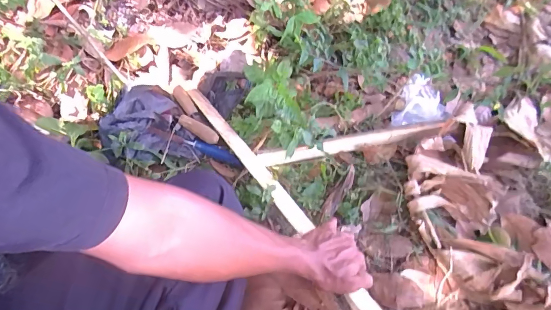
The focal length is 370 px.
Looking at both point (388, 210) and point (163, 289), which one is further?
point (388, 210)

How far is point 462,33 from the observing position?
1076 millimetres

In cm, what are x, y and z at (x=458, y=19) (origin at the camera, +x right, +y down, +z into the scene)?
(53.8, -39.8, 108.8)

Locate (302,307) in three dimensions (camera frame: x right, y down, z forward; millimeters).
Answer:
(41, 231, 560)

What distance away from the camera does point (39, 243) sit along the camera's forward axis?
0.252 m

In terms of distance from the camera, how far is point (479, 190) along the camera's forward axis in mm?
663

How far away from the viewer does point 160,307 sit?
15.30 inches

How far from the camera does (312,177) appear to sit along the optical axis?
0.725 metres

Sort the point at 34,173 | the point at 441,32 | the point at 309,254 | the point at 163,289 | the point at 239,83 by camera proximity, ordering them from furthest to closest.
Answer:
1. the point at 441,32
2. the point at 239,83
3. the point at 309,254
4. the point at 163,289
5. the point at 34,173

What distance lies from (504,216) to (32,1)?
1.047m

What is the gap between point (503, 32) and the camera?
1091mm

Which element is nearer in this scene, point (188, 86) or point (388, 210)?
point (388, 210)

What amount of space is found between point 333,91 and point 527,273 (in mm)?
519

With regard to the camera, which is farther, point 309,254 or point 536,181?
point 536,181

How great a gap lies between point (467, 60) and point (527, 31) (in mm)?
239

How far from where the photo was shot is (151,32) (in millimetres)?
868

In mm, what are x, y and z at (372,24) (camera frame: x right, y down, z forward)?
(265, -355, 1009)

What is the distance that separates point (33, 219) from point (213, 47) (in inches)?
27.69

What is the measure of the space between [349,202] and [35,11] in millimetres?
779

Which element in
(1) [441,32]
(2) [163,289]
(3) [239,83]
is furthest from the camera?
(1) [441,32]

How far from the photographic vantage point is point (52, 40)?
773 mm

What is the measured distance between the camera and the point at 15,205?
0.230m

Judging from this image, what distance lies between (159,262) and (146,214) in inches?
2.05
